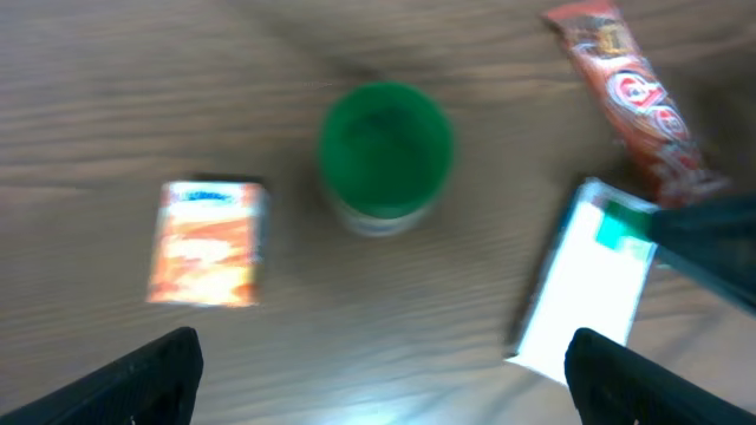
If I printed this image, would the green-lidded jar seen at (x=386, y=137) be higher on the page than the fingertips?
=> yes
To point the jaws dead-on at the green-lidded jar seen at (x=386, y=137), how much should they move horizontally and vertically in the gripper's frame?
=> right 0.3 centimetres; up 2.3 centimetres
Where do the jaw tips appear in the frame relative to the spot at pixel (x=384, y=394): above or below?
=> above
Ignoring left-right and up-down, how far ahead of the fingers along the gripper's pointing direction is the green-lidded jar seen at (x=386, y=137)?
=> about 11.2 centimetres
